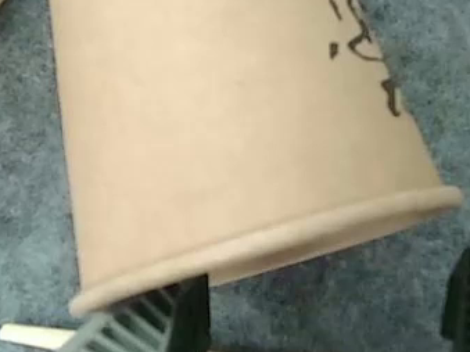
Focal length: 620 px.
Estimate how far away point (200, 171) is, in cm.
9.6
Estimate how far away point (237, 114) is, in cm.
9.8
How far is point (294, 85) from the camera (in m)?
0.100
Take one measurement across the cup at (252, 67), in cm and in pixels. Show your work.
Real size ~ 6.0 cm
Edge pixels: (59, 83), (382, 57)
Size in pixels = sqrt((382 - 59)**2 + (83 - 57)**2) = 324 px
